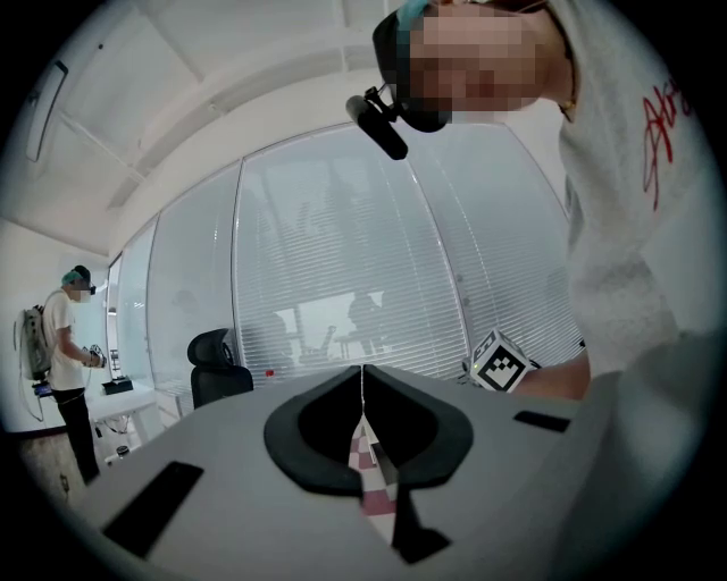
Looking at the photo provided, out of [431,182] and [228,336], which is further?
[431,182]

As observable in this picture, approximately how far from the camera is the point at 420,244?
767mm

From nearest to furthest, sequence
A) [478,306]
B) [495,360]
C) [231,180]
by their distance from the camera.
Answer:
[495,360] → [478,306] → [231,180]

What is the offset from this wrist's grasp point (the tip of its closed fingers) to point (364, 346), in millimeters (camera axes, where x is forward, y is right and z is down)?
(607, 2, 205)

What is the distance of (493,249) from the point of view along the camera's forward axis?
73.4cm

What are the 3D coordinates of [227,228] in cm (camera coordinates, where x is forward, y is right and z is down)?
(85.2, -81.2, -35.7)

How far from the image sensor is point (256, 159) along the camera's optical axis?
94.0 cm

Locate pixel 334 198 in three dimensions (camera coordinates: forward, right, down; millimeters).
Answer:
(837, -143, -473)

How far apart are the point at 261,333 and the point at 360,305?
19.92 inches

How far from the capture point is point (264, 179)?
89.7cm

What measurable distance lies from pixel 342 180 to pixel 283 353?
3.103 ft

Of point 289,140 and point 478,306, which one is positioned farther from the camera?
point 289,140

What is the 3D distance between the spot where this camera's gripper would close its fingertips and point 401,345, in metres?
0.647

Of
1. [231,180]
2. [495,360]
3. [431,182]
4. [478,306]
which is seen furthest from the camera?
[231,180]

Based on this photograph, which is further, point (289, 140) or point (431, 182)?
point (289, 140)

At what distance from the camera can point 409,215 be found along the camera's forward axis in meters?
0.794

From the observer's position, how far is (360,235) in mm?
795

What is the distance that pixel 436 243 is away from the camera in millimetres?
762

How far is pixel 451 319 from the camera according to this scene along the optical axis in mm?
703

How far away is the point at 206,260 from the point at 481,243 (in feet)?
5.121

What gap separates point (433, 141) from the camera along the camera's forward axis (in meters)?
0.860

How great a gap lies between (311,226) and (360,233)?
253 mm

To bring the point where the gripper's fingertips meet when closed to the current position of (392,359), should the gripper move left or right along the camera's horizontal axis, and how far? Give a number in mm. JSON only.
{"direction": "right", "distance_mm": 124}

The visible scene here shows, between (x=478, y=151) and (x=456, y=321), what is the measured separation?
44.76 inches

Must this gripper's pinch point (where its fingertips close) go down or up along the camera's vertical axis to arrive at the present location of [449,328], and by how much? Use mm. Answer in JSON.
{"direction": "down", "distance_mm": 129}

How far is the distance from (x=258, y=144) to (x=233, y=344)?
1371 mm

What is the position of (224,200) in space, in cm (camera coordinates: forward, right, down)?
(89.3, -92.3, -58.8)
